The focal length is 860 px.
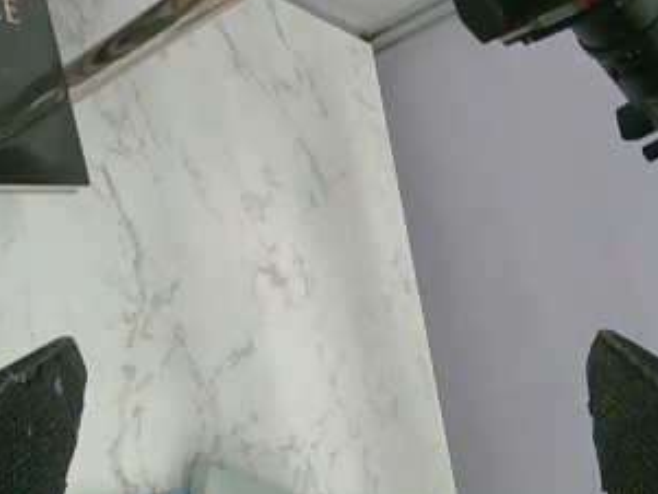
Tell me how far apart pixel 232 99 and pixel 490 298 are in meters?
0.38

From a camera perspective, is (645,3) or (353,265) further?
(353,265)

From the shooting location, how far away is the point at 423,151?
1067 mm

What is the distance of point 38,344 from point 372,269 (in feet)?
1.43

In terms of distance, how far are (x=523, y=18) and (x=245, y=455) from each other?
44.2 centimetres

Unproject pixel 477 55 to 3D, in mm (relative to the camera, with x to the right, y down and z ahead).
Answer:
(180, -232, 1034)

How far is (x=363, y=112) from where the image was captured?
103.2 cm

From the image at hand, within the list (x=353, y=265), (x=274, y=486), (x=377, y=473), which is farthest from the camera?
(x=353, y=265)

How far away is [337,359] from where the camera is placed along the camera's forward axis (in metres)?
0.85

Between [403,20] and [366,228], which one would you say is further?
[403,20]

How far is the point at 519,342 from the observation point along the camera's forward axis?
3.162ft

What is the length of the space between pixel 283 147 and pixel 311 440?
0.30 metres

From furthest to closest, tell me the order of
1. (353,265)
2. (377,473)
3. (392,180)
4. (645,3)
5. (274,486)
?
(392,180) → (353,265) → (377,473) → (274,486) → (645,3)

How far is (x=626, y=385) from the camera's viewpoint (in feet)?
0.43

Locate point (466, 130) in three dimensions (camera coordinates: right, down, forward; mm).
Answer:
(167, -141, 1032)

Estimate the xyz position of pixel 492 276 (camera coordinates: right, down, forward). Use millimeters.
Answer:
(190, 34, 991)

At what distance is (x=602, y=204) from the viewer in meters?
0.92

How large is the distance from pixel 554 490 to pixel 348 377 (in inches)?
10.65

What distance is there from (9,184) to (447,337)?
25.59 inches

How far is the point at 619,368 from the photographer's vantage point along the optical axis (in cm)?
13.4

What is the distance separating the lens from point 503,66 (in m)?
1.01

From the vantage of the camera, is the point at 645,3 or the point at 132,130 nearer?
the point at 645,3

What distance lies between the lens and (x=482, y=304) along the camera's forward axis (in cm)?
99.7
